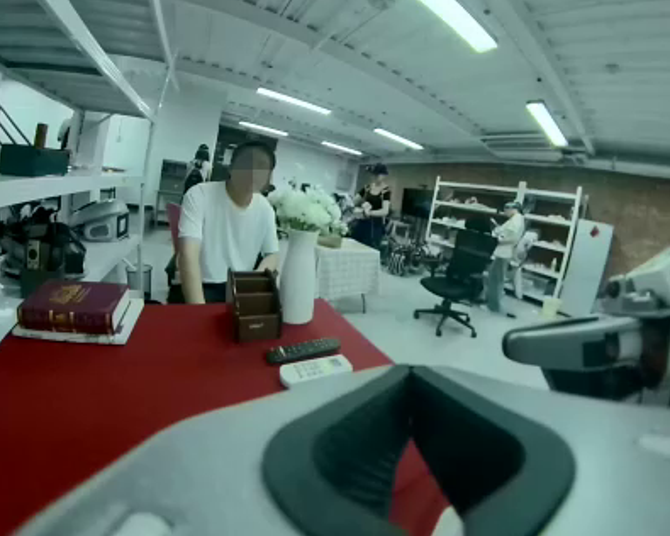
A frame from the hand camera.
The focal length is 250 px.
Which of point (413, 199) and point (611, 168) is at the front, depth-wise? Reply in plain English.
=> point (611, 168)
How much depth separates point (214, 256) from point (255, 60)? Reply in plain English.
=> Around 1.88m deeper.
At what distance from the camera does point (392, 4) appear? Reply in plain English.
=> I'd estimate 1.19m.
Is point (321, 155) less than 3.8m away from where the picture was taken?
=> no
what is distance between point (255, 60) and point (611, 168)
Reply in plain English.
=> Straight line: 5.66m.
